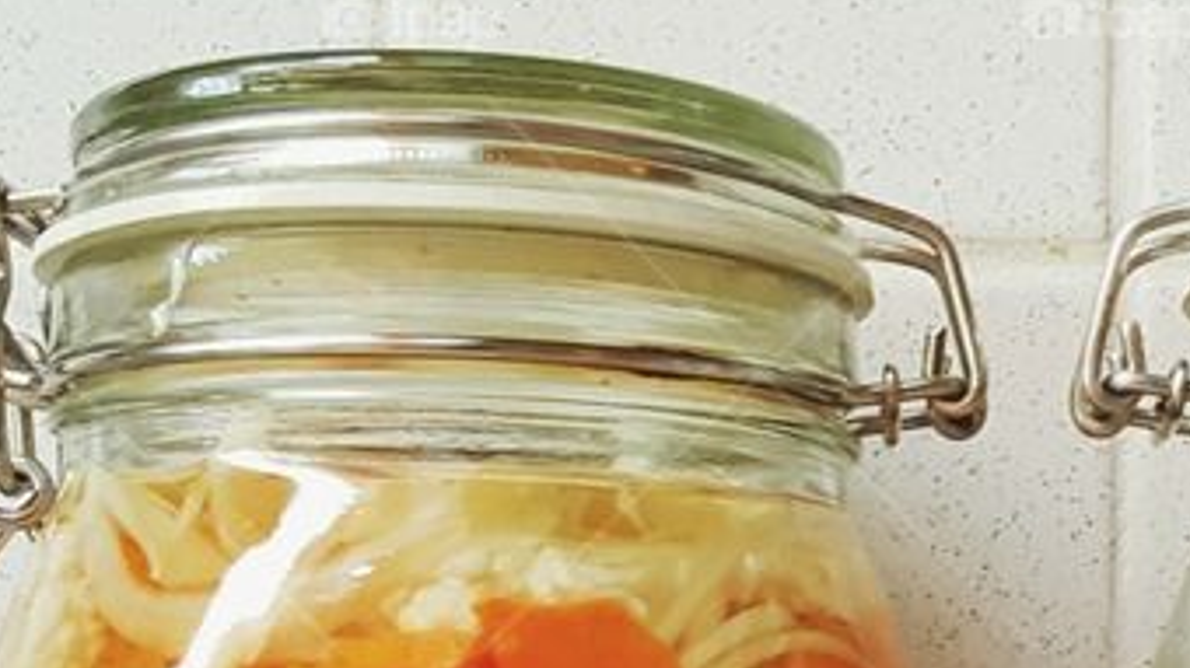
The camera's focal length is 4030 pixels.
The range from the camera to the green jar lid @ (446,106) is 48.0cm.
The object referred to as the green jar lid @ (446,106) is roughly 8.8cm long.
